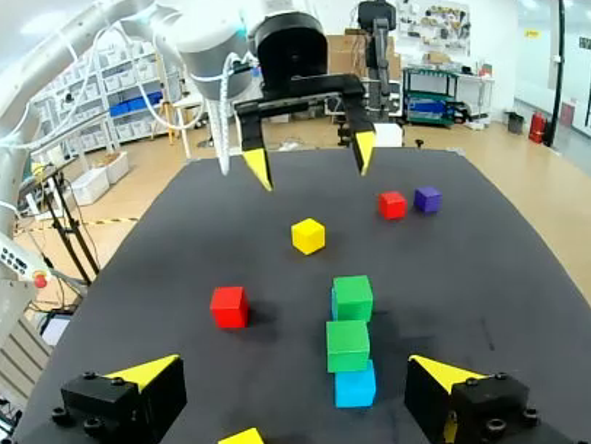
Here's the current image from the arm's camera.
Does a push to the left in the image carry the red cube at x=230, y=303 toward or away from the purple cube at x=428, y=198?
[1] toward [2] away from
=> 2
If both were the same real size, which would look smaller in the photo: the green cube at x=347, y=337 or the purple cube at x=428, y=198?
[1] the purple cube [2] the green cube
=> 1
Someone told to hand over the left one of the green cube at x=347, y=337 and the red cube at x=230, y=303, as seen in this photo, gives the green cube at x=347, y=337. Was that wrong?
[1] no [2] yes
=> 2
Suppose someone insists the purple cube at x=428, y=198 is not farther from the camera than the red cube at x=230, y=303. Are they right or wrong?
[1] right [2] wrong
=> 2
Suppose you trimmed away the left half of the picture. Would most of the purple cube at x=428, y=198 remain?
[1] no [2] yes
=> 2
To crop the red cube at x=230, y=303 out of the photo while keeping the purple cube at x=428, y=198, which edge should you trim from: top or bottom?
[1] top [2] bottom
=> 2
